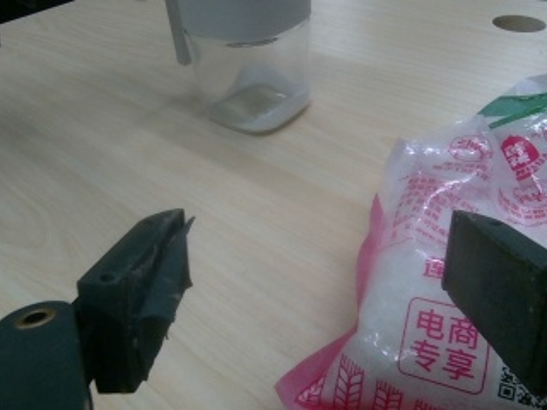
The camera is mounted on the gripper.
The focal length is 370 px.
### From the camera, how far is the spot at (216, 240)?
around 8.0 inches

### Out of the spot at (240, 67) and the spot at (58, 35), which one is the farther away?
the spot at (58, 35)

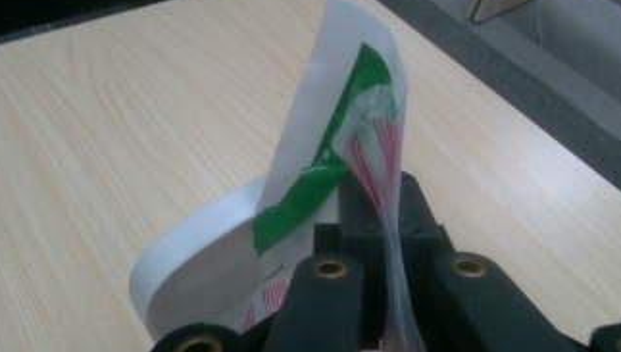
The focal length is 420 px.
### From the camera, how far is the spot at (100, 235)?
around 12.1 inches

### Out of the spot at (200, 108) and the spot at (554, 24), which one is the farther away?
the spot at (554, 24)

